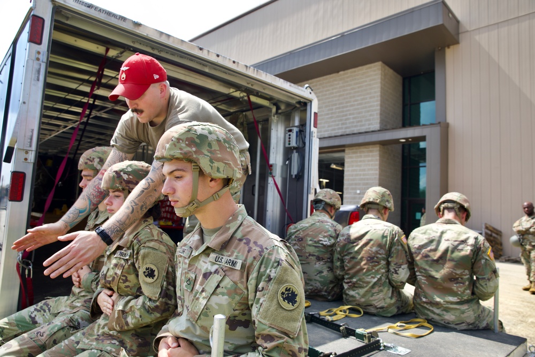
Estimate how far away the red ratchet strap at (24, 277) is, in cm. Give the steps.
Edges: (21, 251), (24, 309)
Actual span ≈ 38.5 cm
Apparent span = √((24 − 21)² + (309 − 251)²) = 58 px
Focal length ≈ 380 px
Depth = focal length × actual span / apparent span = 380 × 38.5 / 58 = 252.2 cm
